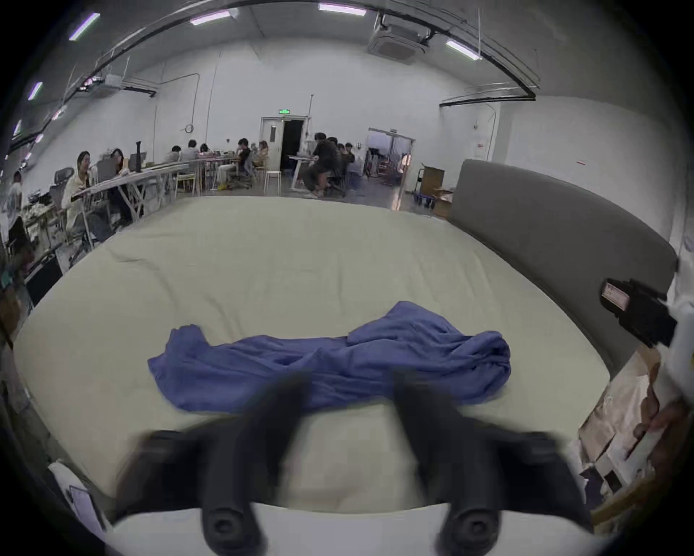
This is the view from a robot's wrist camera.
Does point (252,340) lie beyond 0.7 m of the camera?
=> no
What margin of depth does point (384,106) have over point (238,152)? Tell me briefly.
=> Roughly 1.75 m farther from the camera.
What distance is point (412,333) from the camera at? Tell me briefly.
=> 0.30 m.
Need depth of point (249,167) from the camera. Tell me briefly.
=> Depth: 3.79 m.
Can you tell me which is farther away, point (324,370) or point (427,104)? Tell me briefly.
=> Point (427,104) is farther.
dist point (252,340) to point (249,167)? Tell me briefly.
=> Around 4.77 m.
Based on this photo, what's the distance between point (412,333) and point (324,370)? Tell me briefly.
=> That's roughly 0.14 m.
